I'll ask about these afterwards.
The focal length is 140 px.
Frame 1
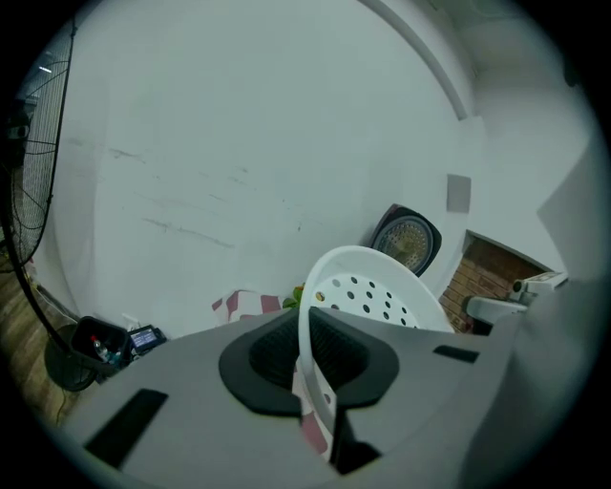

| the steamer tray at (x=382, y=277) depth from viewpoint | 18 centimetres |
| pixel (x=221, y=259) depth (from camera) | 38 centimetres |
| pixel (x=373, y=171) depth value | 43 centimetres |
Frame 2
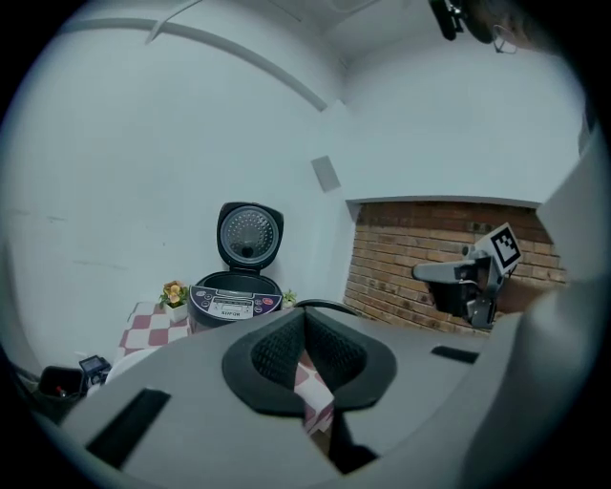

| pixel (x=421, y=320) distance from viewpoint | 60 centimetres |
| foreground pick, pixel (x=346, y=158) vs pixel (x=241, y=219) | pixel (x=241, y=219) |
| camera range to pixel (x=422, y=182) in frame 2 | 56 centimetres |
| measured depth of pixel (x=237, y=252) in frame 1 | 39 centimetres |
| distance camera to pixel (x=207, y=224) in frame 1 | 34 centimetres |
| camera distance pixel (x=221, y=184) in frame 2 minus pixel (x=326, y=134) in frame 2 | -25 centimetres |
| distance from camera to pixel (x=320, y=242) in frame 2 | 94 centimetres |
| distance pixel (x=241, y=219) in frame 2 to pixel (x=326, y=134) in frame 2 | 78 centimetres |
